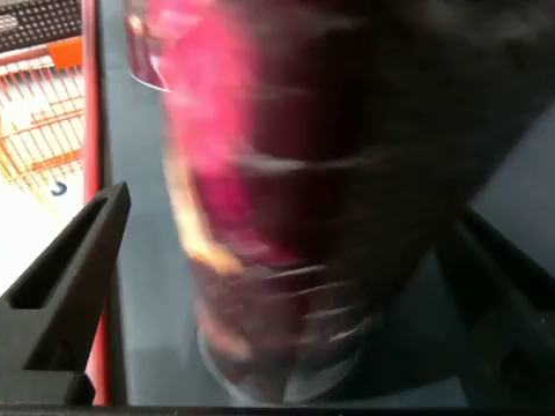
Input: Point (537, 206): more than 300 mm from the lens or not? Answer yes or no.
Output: No
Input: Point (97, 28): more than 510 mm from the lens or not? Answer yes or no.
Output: No
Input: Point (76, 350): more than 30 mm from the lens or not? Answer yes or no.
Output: Yes
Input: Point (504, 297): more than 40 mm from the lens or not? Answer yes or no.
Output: Yes
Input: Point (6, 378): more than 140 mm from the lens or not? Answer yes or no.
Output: No
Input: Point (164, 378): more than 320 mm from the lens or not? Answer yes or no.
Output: No
